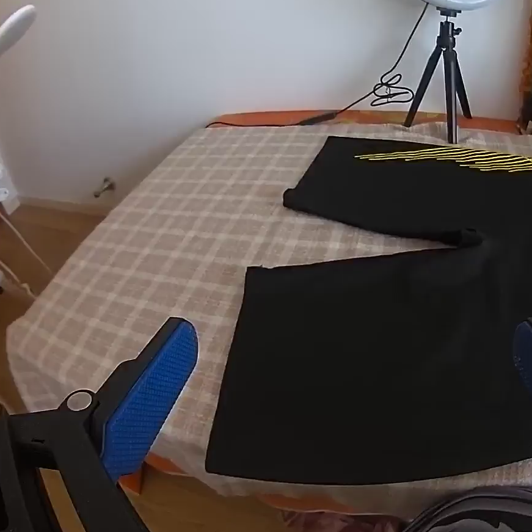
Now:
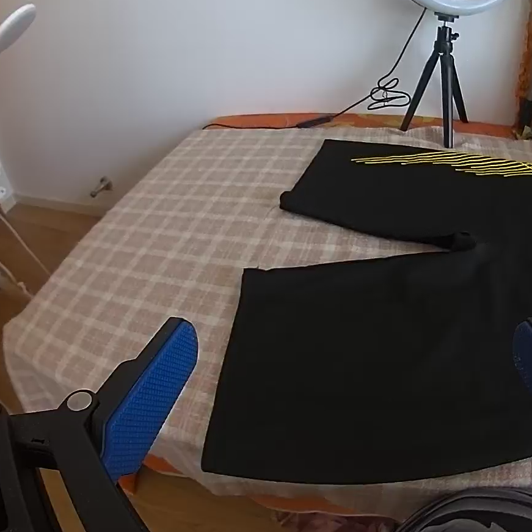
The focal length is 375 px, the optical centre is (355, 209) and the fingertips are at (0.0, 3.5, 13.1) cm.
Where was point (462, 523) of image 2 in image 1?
[470, 523]
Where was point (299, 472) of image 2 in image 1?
[302, 472]
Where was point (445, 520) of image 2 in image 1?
[453, 520]
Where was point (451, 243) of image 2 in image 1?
[458, 239]
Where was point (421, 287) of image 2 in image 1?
[426, 285]
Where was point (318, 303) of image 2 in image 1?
[326, 299]
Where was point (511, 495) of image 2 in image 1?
[520, 494]
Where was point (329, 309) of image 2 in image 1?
[337, 306]
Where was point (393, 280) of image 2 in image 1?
[398, 278]
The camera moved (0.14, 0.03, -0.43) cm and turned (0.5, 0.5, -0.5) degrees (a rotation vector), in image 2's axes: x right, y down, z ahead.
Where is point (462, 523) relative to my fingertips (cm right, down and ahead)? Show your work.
Match in image 1: (470, 523)
Lens distortion: too large to triangulate
Estimated depth ≈ 16.3 cm
Right of the camera ≈ 6.6 cm
Down from the camera ≈ 19.4 cm
Offset = (right, down, depth) − fingertips = (6.6, 19.4, 16.3) − (0.0, 3.5, 13.1) = (6.6, 15.9, 3.2) cm
Between the fingers? no
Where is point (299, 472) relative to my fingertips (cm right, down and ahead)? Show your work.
Match in image 1: (302, 472)
Lens distortion: too large to triangulate
Estimated depth ≈ 20.9 cm
Right of the camera ≈ -3.8 cm
Down from the camera ≈ 18.0 cm
Offset = (right, down, depth) − fingertips = (-3.8, 18.0, 20.9) − (0.0, 3.5, 13.1) = (-3.8, 14.5, 7.8) cm
Between the fingers? no
